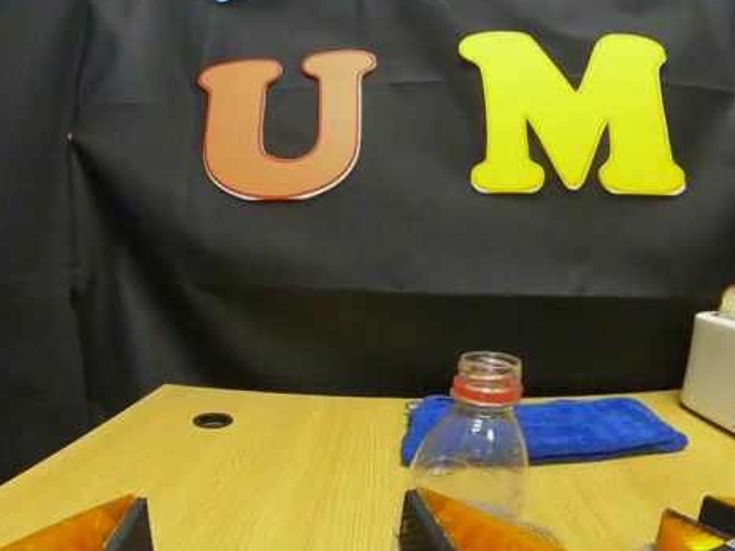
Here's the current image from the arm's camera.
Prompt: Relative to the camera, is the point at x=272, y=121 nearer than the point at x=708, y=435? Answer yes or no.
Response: no

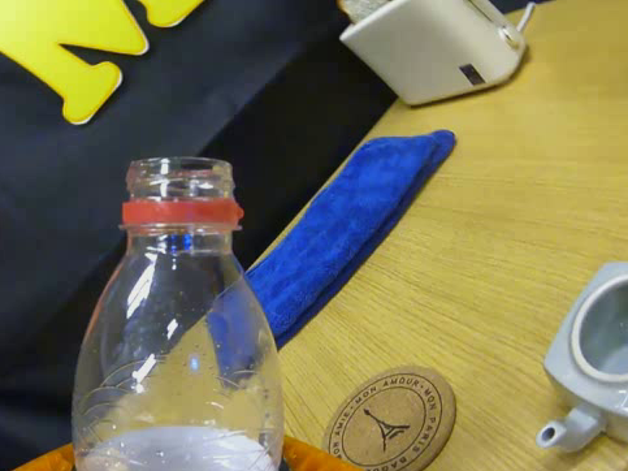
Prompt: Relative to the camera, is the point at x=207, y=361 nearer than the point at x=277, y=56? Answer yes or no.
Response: yes

